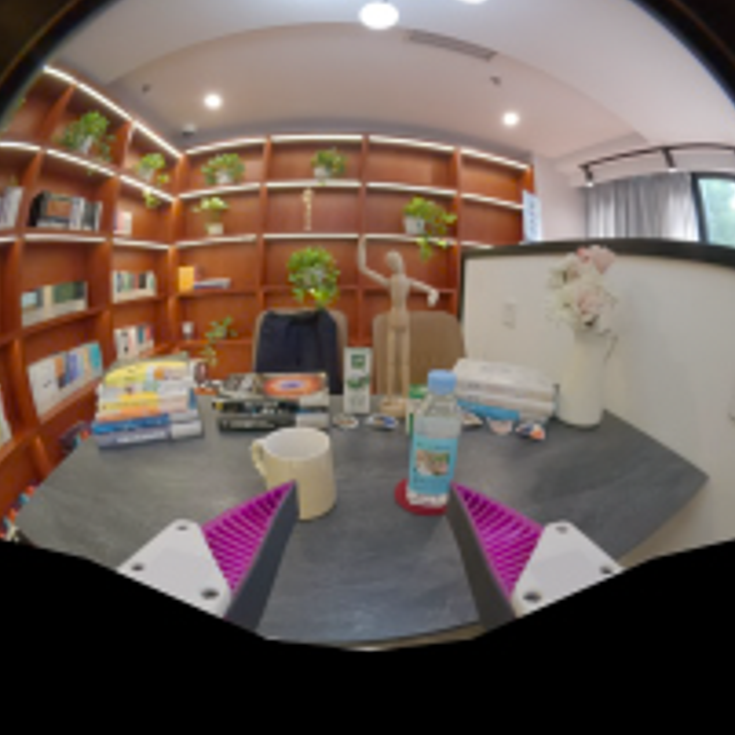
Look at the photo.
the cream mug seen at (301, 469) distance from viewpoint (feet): 1.1
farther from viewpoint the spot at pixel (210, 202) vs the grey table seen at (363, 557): spot at pixel (210, 202)
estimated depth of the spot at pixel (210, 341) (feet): 8.2
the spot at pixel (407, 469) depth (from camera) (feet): 1.5
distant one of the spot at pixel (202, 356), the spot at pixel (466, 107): spot at pixel (202, 356)
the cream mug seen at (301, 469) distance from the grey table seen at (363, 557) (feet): 0.4
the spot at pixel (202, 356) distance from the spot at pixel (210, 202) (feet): 4.4
